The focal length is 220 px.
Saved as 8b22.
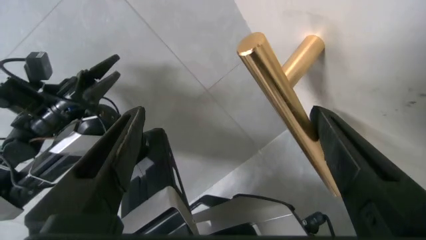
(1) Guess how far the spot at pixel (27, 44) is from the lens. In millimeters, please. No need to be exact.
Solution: 536 millimeters.
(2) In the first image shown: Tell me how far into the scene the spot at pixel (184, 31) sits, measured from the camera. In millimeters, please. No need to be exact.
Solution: 575 millimeters.
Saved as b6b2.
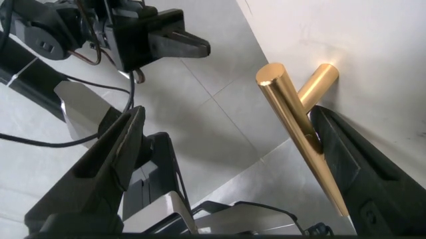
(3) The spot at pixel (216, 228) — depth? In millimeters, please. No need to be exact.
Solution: 677 millimeters.
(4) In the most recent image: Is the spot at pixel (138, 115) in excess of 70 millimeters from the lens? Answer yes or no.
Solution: Yes.
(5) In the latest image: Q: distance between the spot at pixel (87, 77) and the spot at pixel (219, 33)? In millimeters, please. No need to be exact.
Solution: 382 millimeters.
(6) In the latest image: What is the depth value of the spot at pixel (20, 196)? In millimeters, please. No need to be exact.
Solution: 606 millimeters.
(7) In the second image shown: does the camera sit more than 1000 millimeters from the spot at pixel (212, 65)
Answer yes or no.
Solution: No.
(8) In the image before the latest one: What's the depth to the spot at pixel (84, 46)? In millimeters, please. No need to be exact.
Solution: 561 millimeters.
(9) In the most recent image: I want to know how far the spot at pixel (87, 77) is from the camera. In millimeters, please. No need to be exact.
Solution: 603 millimeters.
